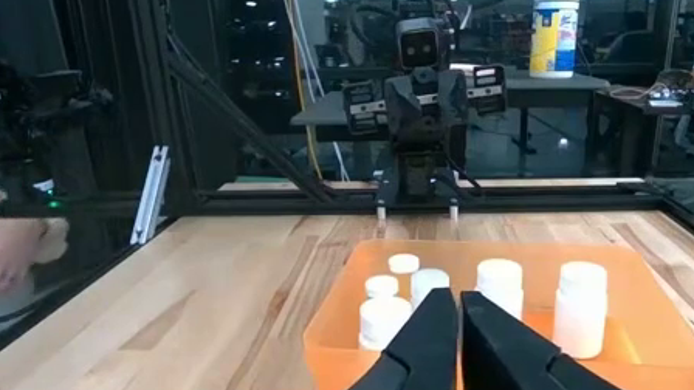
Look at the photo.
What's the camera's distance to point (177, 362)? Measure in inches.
17in.
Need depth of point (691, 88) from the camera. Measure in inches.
88in.
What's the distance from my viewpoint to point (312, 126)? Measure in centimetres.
132cm.
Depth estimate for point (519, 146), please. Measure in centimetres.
326cm.
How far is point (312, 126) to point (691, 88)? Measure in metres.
2.01m.
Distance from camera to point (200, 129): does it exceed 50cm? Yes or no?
Yes.
